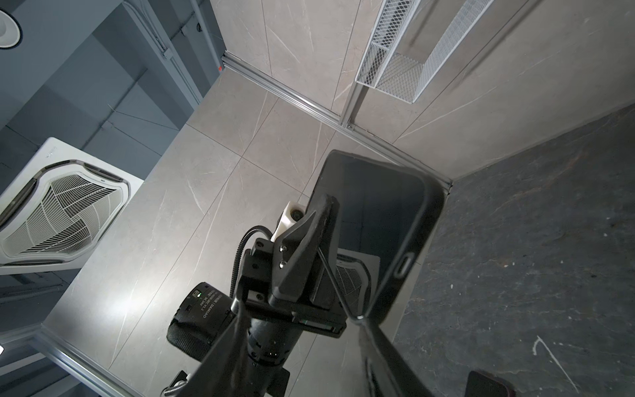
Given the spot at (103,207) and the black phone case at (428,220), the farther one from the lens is the spot at (103,207).
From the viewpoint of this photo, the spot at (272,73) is 81.8 cm away.
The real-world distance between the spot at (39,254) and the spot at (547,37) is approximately 280.5 cm.
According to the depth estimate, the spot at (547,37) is 36.3 cm from the camera.
